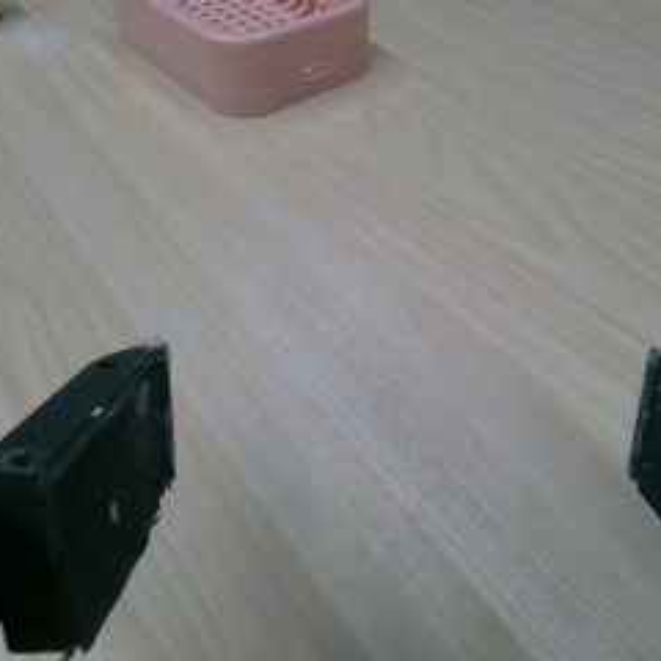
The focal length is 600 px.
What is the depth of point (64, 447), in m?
0.066
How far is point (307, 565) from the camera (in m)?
0.135
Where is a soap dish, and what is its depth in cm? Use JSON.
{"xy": [246, 48], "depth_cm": 24.0}
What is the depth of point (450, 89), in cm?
27.3
